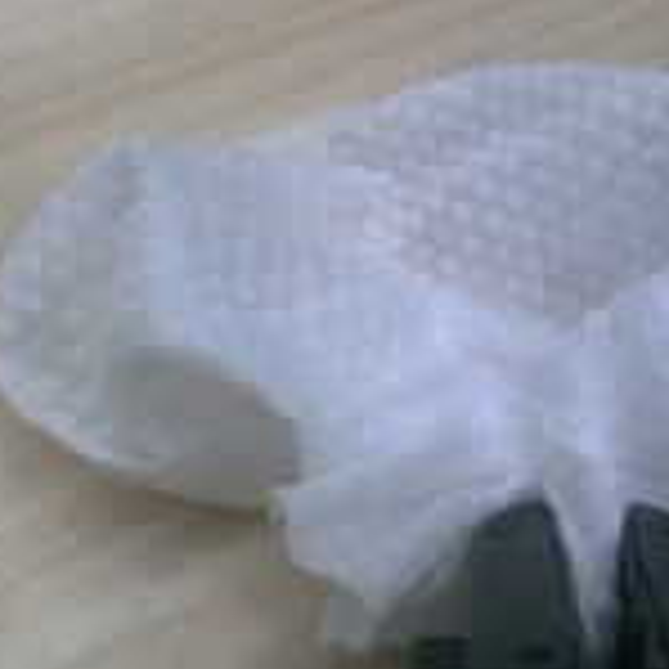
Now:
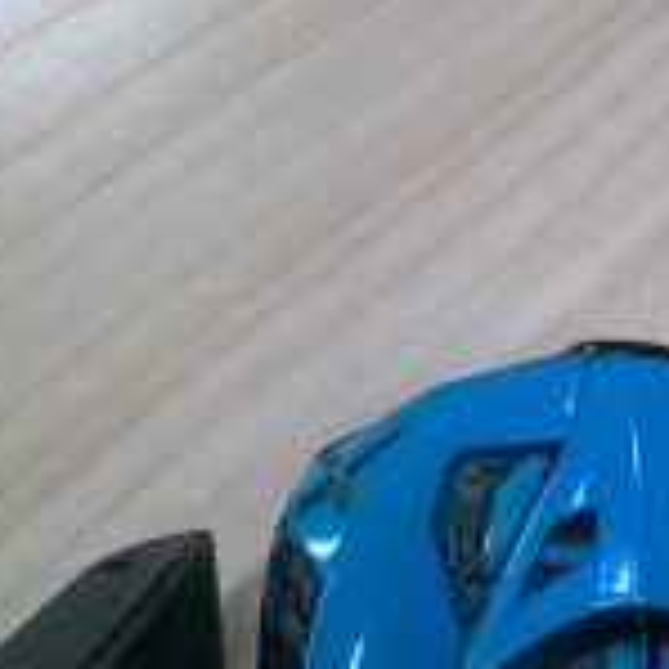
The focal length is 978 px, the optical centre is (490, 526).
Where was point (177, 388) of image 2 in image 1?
out of view
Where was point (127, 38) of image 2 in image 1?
out of view
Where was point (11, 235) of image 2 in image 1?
out of view
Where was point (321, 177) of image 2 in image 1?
out of view
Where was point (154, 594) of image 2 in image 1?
on the gripper
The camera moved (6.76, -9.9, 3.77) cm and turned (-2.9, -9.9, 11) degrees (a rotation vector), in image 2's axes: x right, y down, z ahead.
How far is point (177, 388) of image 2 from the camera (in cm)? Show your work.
In image 1: out of view, so can't triangulate
Estimated depth ≈ 11.5 cm
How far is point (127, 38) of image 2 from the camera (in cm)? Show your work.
In image 1: out of view, so can't triangulate
Estimated depth ≈ 13.0 cm
